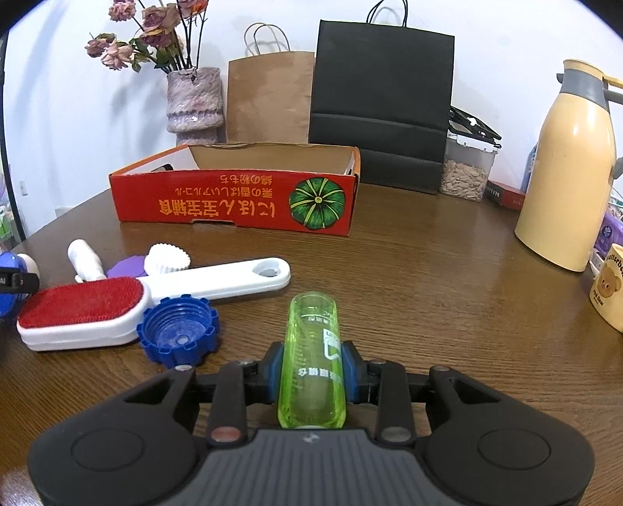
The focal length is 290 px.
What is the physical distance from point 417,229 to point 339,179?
134 millimetres

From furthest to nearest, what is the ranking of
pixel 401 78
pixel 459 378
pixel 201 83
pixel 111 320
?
pixel 201 83
pixel 401 78
pixel 111 320
pixel 459 378

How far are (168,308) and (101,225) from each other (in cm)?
28.3

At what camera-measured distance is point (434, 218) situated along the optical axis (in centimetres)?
38.5

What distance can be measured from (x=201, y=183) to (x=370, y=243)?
19.9cm

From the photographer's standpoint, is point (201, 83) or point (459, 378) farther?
point (201, 83)

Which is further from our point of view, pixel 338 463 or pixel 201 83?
pixel 201 83

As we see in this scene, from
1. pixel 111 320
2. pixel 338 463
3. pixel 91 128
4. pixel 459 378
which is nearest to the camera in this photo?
pixel 338 463

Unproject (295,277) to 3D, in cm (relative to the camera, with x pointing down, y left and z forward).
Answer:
(-0.3, 1.5, 24.6)

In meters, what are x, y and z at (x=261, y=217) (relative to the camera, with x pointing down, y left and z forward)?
(-0.071, 0.058, 0.314)

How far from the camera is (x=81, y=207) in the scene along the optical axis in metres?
0.409

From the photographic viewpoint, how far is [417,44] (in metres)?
0.356

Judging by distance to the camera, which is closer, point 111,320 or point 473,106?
point 111,320

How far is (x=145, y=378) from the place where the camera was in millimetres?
148

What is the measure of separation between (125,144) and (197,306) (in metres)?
0.838

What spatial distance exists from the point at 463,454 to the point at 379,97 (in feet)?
1.755

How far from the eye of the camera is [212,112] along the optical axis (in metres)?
0.521

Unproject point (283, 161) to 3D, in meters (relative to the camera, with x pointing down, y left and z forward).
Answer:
(-0.215, 0.053, 0.487)

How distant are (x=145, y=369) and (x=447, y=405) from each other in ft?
0.550

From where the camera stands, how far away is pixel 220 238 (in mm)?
302

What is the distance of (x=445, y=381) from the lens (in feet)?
0.264

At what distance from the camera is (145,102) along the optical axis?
60.1 cm

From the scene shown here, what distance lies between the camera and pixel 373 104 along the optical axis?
439 mm
